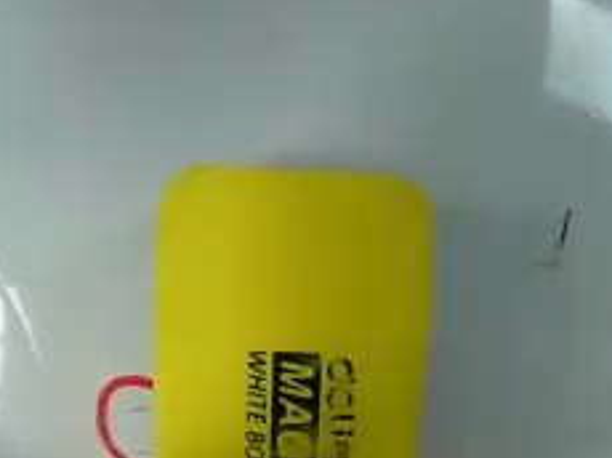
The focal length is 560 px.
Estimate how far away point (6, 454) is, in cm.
12.4
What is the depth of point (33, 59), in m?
0.125
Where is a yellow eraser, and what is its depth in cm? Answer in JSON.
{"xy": [294, 326], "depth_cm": 9.4}
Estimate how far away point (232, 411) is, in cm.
9.3
